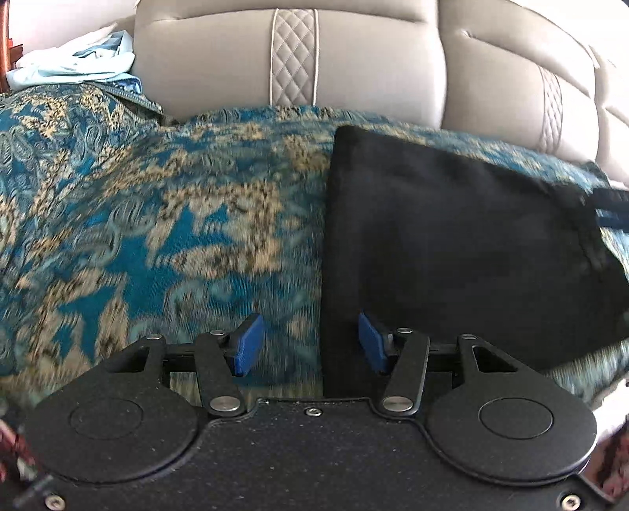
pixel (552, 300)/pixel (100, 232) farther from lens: Pixel (100, 232)
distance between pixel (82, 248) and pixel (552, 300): 16.1 in
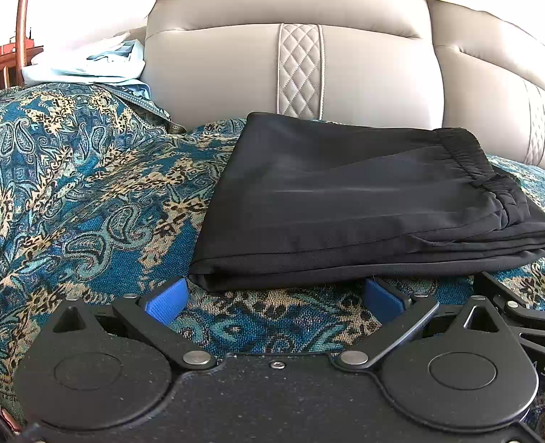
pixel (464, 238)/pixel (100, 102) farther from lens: Pixel (100, 102)
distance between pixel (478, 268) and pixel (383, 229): 3.2 in
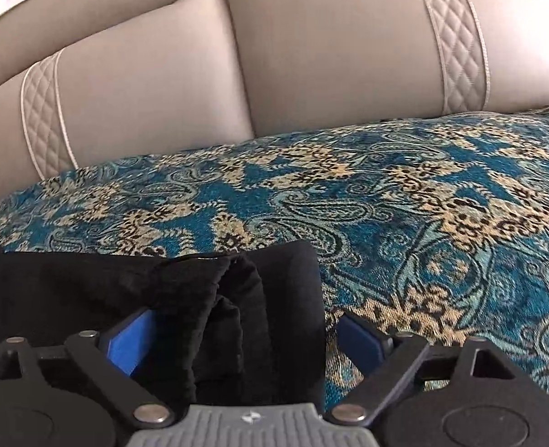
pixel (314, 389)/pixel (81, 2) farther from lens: Pixel (81, 2)
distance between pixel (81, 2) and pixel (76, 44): 3.2 in
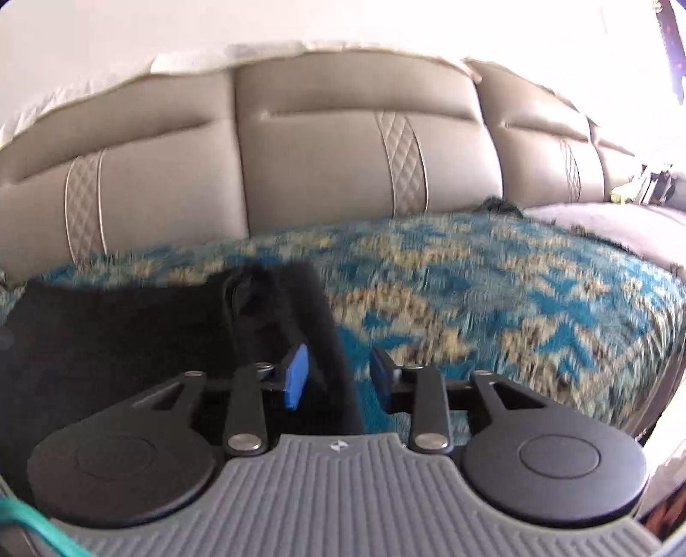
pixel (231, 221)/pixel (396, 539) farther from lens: Pixel (231, 221)
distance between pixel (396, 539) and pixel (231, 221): 23.9 in
